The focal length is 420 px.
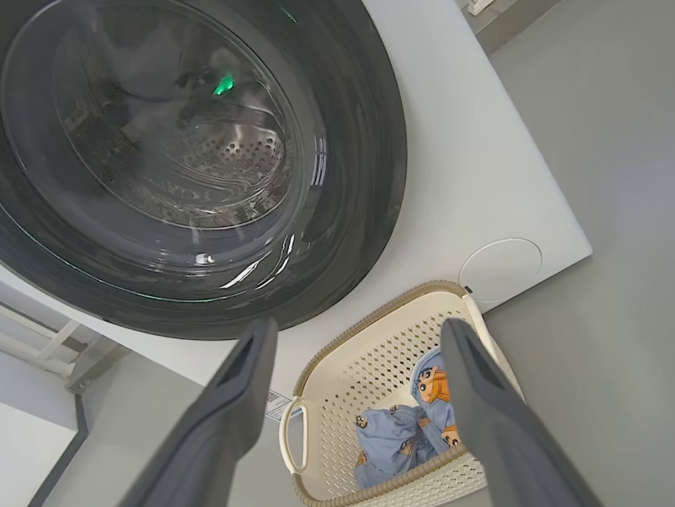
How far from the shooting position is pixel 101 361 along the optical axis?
68.50 inches

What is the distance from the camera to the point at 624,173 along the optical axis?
0.57 metres

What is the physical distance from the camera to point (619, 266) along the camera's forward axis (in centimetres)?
49.6

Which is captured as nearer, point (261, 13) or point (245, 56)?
point (261, 13)

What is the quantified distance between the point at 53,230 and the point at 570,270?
24.72 inches

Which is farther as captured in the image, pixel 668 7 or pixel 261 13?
pixel 668 7

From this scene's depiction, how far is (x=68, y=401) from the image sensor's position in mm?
1701

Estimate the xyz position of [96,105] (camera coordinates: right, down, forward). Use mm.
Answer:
(-240, -148, 416)

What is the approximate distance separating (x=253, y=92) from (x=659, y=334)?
0.48 metres

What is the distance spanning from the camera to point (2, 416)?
1507 mm

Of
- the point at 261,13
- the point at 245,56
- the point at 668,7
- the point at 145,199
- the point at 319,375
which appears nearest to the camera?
the point at 261,13

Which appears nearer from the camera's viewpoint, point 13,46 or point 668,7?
point 13,46

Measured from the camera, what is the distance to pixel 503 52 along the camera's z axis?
102.4cm

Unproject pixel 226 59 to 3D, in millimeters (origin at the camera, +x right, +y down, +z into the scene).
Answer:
(-99, -173, 374)

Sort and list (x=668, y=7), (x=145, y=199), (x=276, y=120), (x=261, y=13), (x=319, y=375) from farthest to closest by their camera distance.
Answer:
1. (x=668, y=7)
2. (x=319, y=375)
3. (x=145, y=199)
4. (x=276, y=120)
5. (x=261, y=13)

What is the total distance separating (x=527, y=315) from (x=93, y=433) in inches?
59.15

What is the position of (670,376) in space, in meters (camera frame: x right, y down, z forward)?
(0.327, 0.121, 0.391)

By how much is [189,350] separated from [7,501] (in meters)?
1.71

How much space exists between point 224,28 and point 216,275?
0.27 metres

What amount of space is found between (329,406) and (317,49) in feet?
1.49

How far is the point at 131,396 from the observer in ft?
4.47

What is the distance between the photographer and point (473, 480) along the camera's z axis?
0.40 meters

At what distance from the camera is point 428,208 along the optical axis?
0.46 metres
